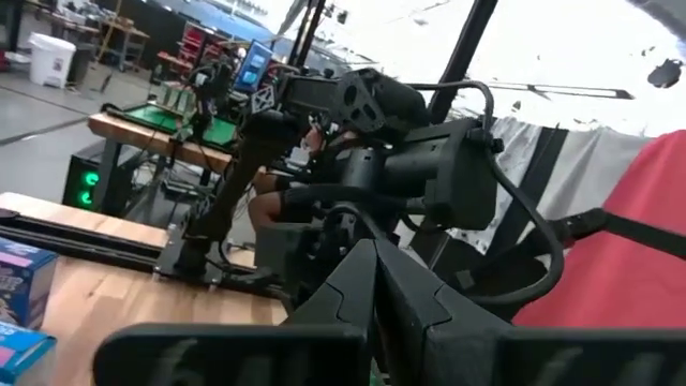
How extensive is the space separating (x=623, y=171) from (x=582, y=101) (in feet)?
6.589

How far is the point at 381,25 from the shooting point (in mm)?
4928

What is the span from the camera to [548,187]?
256.7 cm

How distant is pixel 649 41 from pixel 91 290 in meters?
4.375

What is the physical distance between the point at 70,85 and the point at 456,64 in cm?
564.9

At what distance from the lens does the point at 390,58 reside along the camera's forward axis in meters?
5.063

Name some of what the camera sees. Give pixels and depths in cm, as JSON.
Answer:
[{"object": "green-topped bench", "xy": [220, 132], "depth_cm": 193.2}, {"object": "white bin", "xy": [50, 59], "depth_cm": 427.4}]

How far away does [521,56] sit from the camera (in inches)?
165.22

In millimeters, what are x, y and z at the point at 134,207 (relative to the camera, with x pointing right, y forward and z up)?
(-1391, 2275, -74)

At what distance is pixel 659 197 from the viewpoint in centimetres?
168.1

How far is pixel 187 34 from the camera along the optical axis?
4.759m

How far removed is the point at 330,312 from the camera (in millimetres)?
61

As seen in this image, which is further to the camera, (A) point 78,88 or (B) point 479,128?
(A) point 78,88

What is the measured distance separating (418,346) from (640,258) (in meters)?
2.326

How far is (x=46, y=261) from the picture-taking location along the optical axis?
43.7cm

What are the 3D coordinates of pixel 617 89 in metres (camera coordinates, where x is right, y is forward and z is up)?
(2.694, 3.393, 1.054)

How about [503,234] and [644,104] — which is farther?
[644,104]

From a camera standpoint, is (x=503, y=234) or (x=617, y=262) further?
(x=503, y=234)
